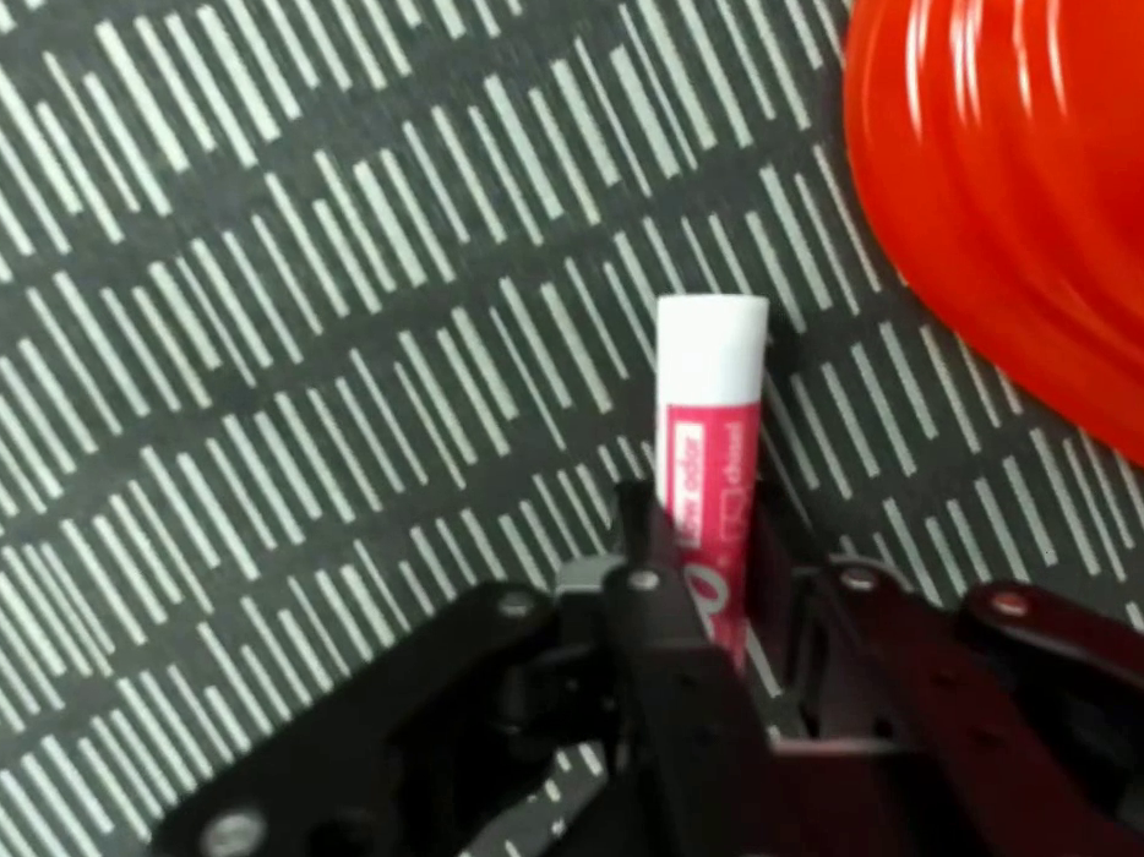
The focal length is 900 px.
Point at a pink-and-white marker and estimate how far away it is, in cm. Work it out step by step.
Position in the image: (707, 322)
Edge pixels: (656, 475), (753, 480)
Apparent size = √((753 - 656)² + (480 - 475)²) = 97 px
Actual size ≈ 1.6 cm
Depth = focal length × actual size / apparent size = 900 × 1.6 / 97 = 14.8 cm
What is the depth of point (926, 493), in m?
0.169
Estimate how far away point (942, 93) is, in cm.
14.3
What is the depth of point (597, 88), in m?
0.154
